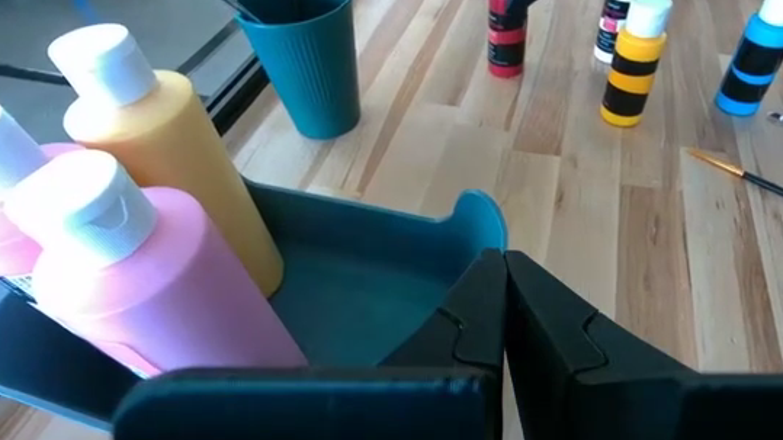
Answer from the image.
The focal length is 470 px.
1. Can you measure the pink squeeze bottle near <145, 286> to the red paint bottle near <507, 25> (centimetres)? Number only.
33.6
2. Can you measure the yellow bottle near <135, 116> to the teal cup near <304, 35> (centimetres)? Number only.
14.6
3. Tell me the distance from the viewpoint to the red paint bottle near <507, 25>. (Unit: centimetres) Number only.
39.3
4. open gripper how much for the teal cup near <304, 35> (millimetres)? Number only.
65
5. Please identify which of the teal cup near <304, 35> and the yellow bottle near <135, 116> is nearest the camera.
yellow bottle
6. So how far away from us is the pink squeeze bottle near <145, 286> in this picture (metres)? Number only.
0.134
